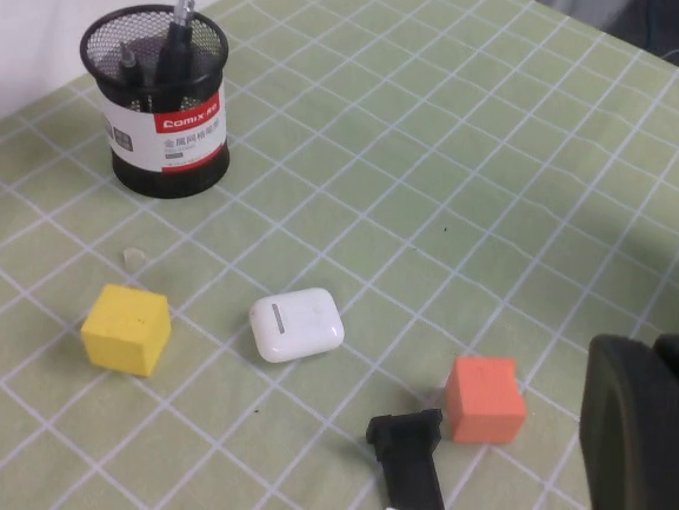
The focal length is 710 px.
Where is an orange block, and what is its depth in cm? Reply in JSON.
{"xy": [483, 399], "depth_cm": 40.3}
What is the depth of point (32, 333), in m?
0.441
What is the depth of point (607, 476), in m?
0.102
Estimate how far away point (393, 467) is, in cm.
39.8
